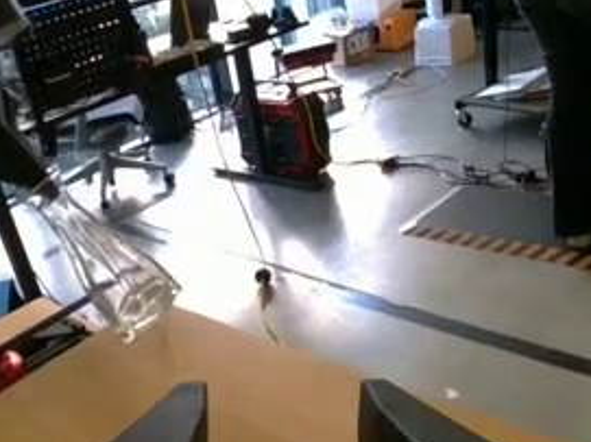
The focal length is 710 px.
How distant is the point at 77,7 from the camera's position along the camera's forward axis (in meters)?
2.303

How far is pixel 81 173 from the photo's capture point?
148.95 inches

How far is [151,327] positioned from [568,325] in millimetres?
1847

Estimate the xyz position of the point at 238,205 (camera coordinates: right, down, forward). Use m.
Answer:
(-0.277, -0.068, 3.384)

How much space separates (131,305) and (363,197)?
2739 millimetres

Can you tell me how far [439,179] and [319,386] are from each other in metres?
2.879

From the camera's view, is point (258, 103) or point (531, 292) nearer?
point (531, 292)

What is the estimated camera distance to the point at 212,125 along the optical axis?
4362 mm

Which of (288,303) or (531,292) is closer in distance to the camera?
(531,292)

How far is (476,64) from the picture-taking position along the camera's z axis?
4.829 meters

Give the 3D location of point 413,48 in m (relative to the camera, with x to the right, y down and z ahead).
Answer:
(0.840, -1.245, 5.421)

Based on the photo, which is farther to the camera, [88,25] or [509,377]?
[88,25]

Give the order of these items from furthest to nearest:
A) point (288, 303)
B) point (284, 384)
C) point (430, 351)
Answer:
point (288, 303) → point (430, 351) → point (284, 384)

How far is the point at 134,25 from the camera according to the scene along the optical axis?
251.0 cm

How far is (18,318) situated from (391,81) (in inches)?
163.51

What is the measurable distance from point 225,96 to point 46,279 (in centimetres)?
170.0

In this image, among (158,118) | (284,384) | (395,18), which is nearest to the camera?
(284,384)

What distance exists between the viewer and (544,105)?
3.526m

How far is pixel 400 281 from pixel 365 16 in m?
3.442

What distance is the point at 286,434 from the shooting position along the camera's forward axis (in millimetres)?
419

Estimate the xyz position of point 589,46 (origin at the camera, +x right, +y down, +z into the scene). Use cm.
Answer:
(83.7, -49.4, 217.7)

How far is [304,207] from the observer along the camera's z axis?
3.231m

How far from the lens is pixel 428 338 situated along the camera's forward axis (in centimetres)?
218.4
